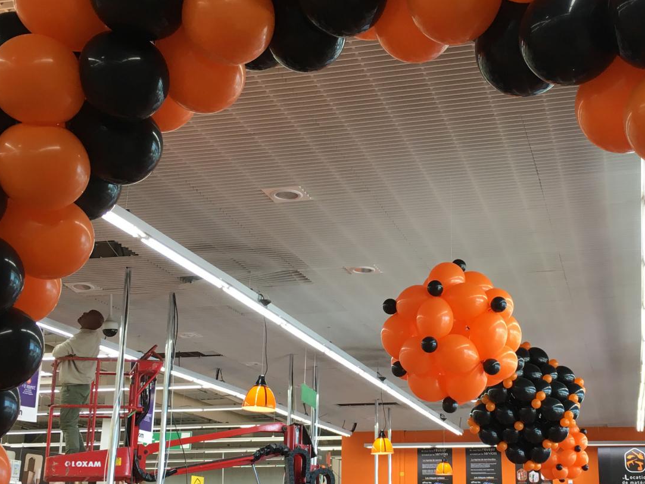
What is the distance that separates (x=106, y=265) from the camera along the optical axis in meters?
9.18

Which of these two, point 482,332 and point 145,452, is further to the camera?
point 145,452

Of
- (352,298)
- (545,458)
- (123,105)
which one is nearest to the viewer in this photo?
(123,105)

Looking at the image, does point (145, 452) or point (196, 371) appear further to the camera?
point (196, 371)

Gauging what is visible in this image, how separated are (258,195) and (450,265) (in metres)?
1.95

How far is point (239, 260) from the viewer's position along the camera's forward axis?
9.03 meters

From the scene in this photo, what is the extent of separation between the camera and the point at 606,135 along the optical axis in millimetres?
2231

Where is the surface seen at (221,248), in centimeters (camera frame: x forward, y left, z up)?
(874, 99, -7)

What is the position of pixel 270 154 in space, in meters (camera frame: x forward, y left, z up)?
(6.50, 0.38, 0.65)

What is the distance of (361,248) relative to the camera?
28.2 feet

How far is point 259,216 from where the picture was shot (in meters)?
7.79

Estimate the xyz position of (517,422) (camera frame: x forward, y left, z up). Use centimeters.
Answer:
(868, -198, -184)

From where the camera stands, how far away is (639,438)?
21.1 m

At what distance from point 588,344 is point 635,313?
193cm

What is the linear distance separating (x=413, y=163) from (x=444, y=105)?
3.14 feet

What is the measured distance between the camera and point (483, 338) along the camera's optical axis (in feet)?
19.4

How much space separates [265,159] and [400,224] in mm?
1764

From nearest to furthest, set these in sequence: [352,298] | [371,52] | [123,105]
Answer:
[123,105]
[371,52]
[352,298]

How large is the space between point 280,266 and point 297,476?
8.45 ft

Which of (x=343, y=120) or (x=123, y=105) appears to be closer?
(x=123, y=105)

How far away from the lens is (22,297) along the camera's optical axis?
2.98 m

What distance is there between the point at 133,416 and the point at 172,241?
164 cm

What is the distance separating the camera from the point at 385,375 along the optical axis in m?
15.4
